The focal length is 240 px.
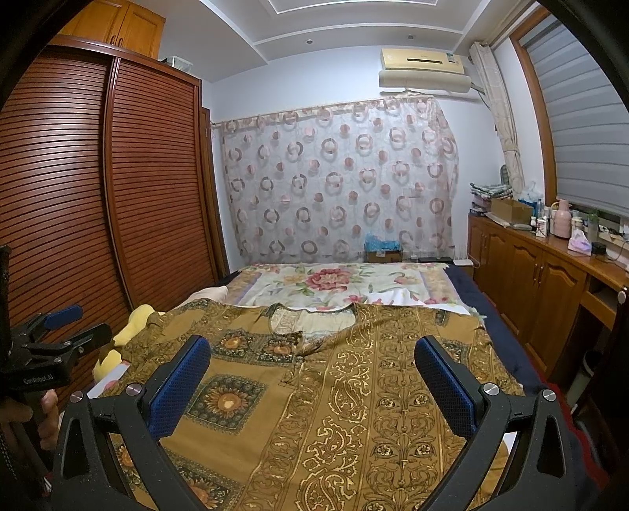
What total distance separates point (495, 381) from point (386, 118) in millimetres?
2139

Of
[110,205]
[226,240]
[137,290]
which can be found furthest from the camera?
[226,240]

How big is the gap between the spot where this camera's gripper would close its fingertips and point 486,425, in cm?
9.7

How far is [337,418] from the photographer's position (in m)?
0.25

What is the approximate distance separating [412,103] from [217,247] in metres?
1.97

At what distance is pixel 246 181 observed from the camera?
84.84 inches

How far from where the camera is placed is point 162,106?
0.87m

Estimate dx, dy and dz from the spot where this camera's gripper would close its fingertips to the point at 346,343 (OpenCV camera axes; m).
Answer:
(0.051, 0.087, 0.259)

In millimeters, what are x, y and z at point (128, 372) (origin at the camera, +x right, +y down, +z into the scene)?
(-336, 187, 318)

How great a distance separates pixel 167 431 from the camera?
0.06 m

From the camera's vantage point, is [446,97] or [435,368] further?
[446,97]

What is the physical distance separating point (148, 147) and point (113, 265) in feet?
1.86

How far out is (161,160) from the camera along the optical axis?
3.135 ft

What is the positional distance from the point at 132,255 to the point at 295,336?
33.68 inches

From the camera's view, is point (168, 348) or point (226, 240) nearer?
point (168, 348)

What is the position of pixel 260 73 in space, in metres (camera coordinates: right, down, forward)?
(-0.538, -1.922, 1.802)

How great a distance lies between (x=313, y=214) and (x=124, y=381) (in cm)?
201.6

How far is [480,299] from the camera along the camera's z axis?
0.95 metres

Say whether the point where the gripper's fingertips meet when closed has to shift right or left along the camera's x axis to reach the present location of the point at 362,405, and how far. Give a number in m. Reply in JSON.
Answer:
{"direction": "right", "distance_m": 0.058}

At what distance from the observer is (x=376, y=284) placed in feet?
4.16

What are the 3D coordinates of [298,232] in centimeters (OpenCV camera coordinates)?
(-14.4, -33.0, 224.4)

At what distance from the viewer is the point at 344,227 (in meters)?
2.15

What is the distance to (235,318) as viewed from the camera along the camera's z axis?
0.50 m

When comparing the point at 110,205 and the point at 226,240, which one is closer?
the point at 110,205

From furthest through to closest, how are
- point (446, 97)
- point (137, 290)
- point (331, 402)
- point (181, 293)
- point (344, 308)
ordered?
point (446, 97), point (181, 293), point (137, 290), point (344, 308), point (331, 402)

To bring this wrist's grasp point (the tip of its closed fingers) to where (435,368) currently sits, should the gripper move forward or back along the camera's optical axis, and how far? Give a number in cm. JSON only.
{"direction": "back", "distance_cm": 4.4}

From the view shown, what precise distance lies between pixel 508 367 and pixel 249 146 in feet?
7.92
